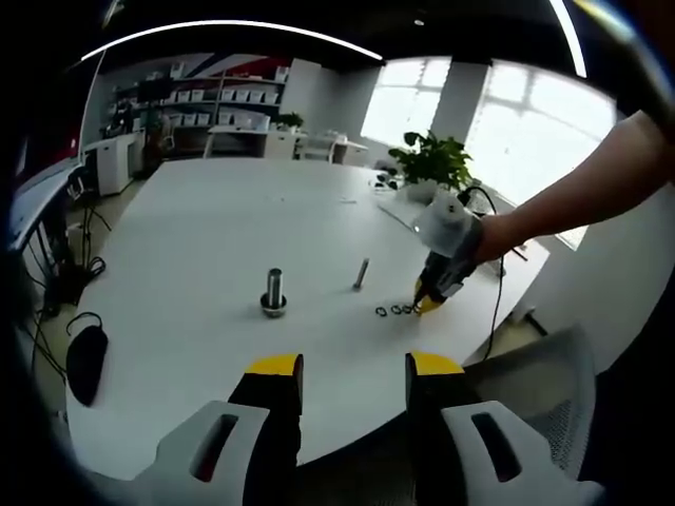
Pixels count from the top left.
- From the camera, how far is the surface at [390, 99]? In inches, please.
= 126.6
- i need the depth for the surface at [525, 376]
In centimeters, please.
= 25.0
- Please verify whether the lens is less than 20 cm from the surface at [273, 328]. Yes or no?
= No.
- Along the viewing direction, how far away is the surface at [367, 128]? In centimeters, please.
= 376.3
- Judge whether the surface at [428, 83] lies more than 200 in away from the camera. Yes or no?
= No.
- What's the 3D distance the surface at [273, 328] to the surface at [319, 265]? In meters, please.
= 0.164
